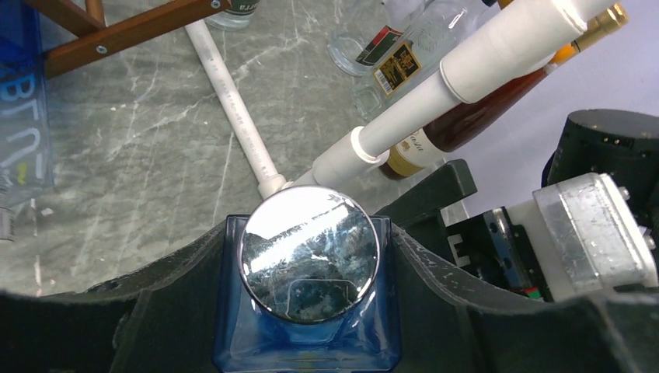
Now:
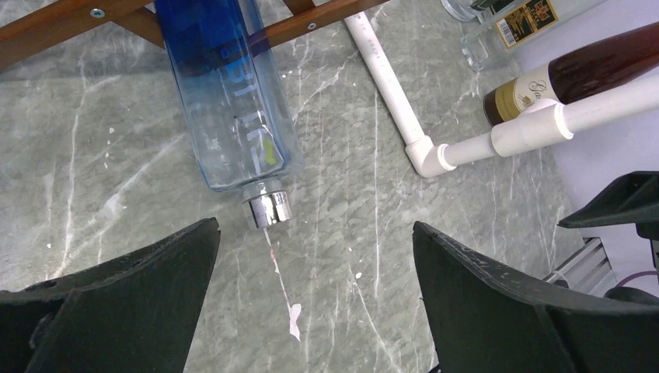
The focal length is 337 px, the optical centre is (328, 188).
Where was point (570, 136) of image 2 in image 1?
[368, 158]
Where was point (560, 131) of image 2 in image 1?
[357, 153]
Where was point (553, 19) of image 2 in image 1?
[417, 67]
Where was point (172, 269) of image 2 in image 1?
on the gripper
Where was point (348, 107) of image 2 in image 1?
[192, 144]
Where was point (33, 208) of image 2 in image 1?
out of view
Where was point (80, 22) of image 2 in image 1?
out of view
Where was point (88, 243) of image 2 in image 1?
out of view
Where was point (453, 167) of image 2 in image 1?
hidden
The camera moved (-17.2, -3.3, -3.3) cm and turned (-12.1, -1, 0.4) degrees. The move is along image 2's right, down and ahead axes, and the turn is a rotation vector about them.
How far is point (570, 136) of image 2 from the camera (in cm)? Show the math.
In image 1: (368, 158)
Lens distortion: small
With the camera's turn undone = (368, 158) rotated by (12.1, 1, -0.4) degrees = (375, 83)
Disparity in x = 375 − 570 = -195 px
Pixels from centre = 375 − 328 = 47 px
Depth = (focal length × move right − pixels from centre × move ahead) ÷ disparity = (337 × (-17.2) − 47 × (-3.3)) ÷ (-195) = (-5796.4 − (-155.1)) ÷ (-195) = -5641.3 ÷ (-195) = 28.9 cm
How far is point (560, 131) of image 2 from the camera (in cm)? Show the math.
In image 1: (357, 153)
Lens distortion: small
With the camera's turn undone = (357, 153) rotated by (12.1, 1, -0.4) degrees = (364, 78)
Disparity in x = 364 − 560 = -196 px
Pixels from centre = 364 − 328 = 36 px
Depth = (focal length × move right − pixels from centre × move ahead) ÷ disparity = (337 × (-17.2) − 36 × (-3.3)) ÷ (-196) = (-5796.4 − (-118.8)) ÷ (-196) = -5677.6 ÷ (-196) = 29.0 cm
